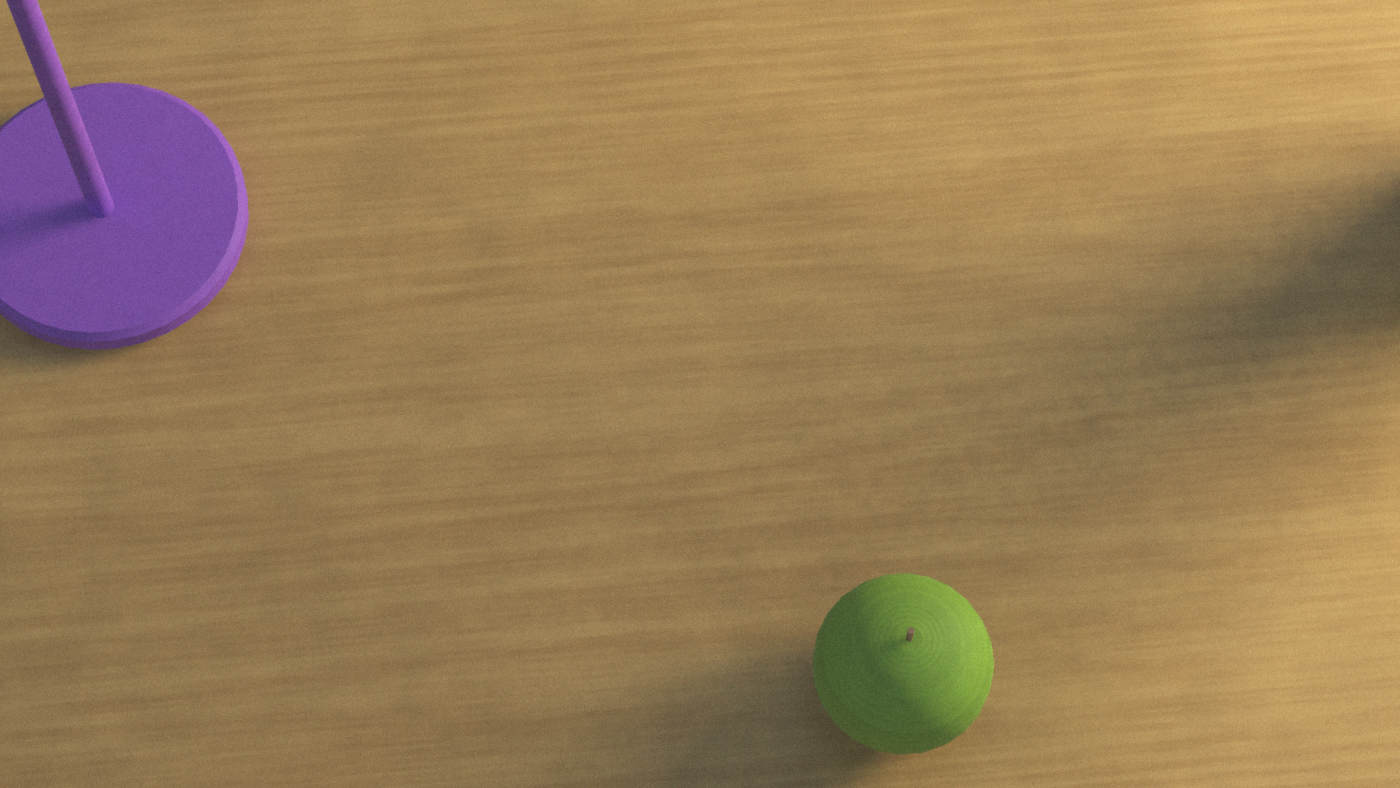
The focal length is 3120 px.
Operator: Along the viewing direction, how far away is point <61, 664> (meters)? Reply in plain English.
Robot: The distance between the lens and point <61, 664> is 1.23 m.
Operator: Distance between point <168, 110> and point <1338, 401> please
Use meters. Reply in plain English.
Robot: The distance of point <168, 110> from point <1338, 401> is about 0.50 m.
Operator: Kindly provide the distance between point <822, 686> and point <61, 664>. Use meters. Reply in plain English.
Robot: The distance of point <822, 686> from point <61, 664> is about 0.30 m.
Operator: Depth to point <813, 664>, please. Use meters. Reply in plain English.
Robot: Seen from the camera, point <813, 664> lies at a depth of 1.20 m.
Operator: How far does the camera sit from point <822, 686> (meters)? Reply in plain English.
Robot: From the lens, point <822, 686> is about 1.19 m away.
